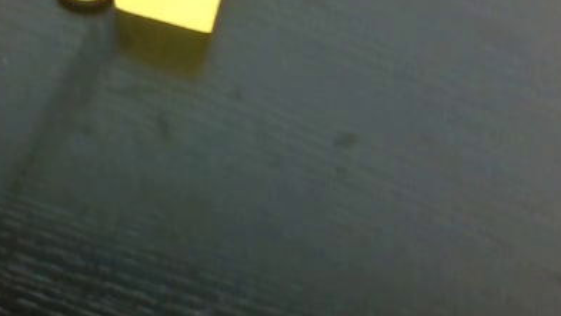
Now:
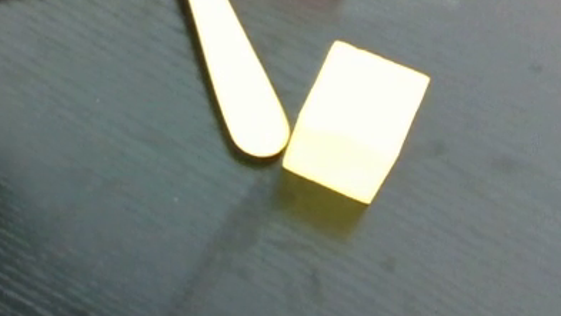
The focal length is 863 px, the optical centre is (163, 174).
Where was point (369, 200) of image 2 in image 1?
[208, 29]
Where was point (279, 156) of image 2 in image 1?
out of view
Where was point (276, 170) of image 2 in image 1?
[109, 14]
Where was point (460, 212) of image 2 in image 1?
[304, 27]
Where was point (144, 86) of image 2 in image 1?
out of view
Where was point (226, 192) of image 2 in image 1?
[58, 45]
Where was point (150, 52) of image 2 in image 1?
out of view
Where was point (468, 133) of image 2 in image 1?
out of view
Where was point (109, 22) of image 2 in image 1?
out of view
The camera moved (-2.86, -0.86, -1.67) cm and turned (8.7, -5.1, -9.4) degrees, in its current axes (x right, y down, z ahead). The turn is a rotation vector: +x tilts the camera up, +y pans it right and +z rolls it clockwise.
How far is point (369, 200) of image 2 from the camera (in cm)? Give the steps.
In image 1: (208, 29)
Lens distortion: small
Without the rotation = (208, 29) rotated by (-8.7, 5.1, 9.4) degrees = (297, 176)
Disparity in x = 297 - 369 = -72 px
Pixels from centre = 297 - 163 = 134 px
Depth = (focal length * move right - pixels from centre * move ahead) / disparity = (863 * (-2.86) - 134 * (-1.67)) / (-72) = (-2468.18 - (-223.78)) / (-72) = -2244.4 / (-72) = 31.2 cm
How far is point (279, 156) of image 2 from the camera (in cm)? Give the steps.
In image 1: out of view, so can't triangulate
Depth by eye: about 32.6 cm
